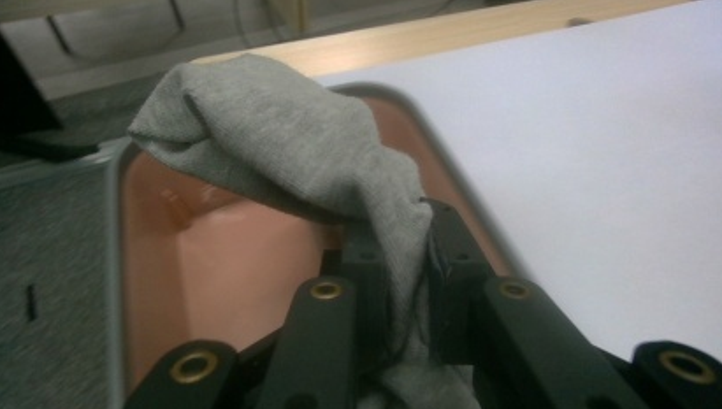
Query: At what distance from the camera does pixel 498,334 appear? Use centimeters. Format: JSON
Result: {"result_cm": 6.3}
Query: What distance is pixel 433,278 from the camera at? Use centimeters. Format: JSON
Result: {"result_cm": 8.4}
Query: Using depth, how far is pixel 478,313 from pixel 433,278? Use centimeters. Format: JSON
Result: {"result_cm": 1.5}
Query: What's the straight distance from pixel 206,265 over to pixel 487,308? Use centimeters. Format: JSON
Result: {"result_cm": 25.5}
Query: Need depth of pixel 206,265 from the camera. Use centimeters. Format: JSON
Result: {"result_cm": 28.1}
Query: Next: depth of pixel 111,100 minus depth of pixel 218,401. Use centimeters. Format: JSON
Result: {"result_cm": 123.1}
